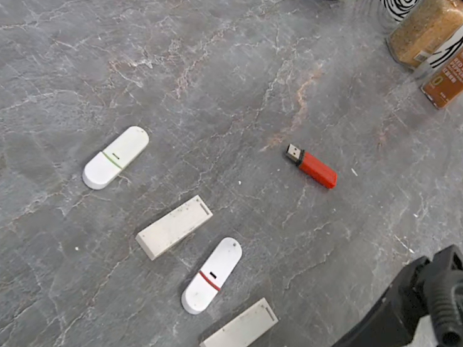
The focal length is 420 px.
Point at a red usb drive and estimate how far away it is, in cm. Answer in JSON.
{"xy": [309, 164], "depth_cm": 37.7}
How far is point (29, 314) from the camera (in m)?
0.217
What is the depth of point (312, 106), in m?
0.437
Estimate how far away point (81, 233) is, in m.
0.251
